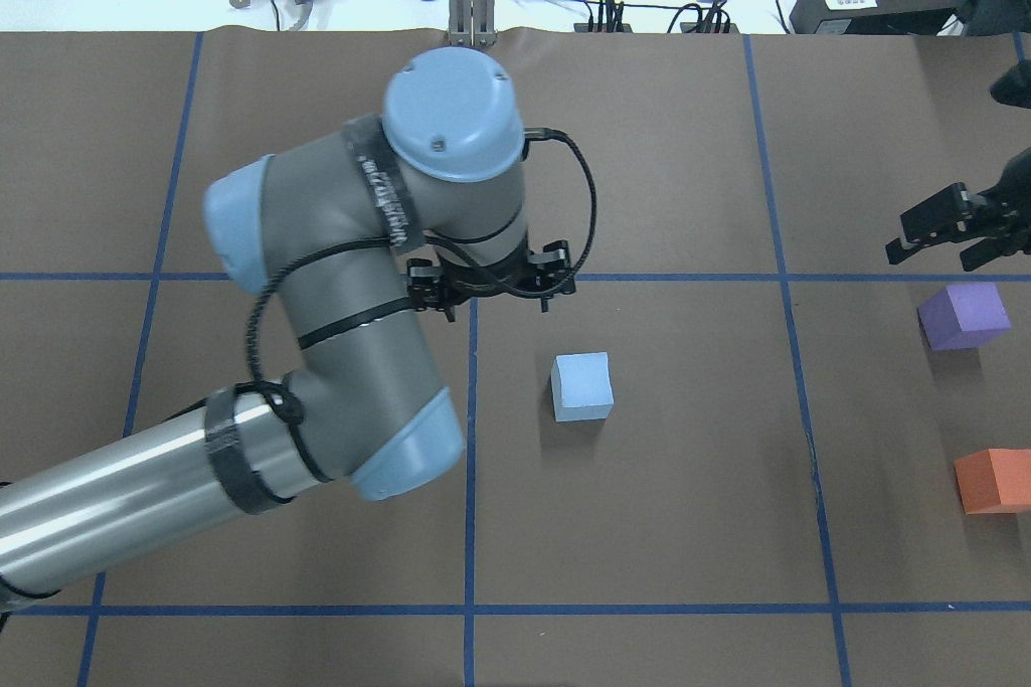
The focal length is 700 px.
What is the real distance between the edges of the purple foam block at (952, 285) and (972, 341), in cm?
7.0
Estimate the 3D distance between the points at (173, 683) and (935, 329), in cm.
95.9
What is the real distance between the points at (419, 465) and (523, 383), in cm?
44.3
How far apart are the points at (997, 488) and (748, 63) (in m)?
0.654
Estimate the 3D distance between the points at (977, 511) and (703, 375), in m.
0.332
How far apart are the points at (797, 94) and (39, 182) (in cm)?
105.5
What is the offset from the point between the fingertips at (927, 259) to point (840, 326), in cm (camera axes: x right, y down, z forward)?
0.7, 5.7, 18.8
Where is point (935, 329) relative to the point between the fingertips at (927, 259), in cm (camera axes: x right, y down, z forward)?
11.2, 6.2, 16.4
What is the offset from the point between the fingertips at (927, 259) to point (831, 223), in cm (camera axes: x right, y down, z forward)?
2.0, -8.1, 23.7
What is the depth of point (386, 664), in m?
0.737
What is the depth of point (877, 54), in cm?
103.2
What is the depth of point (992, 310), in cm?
82.2
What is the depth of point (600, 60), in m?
1.026
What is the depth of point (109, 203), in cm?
93.3
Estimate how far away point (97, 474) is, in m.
0.424
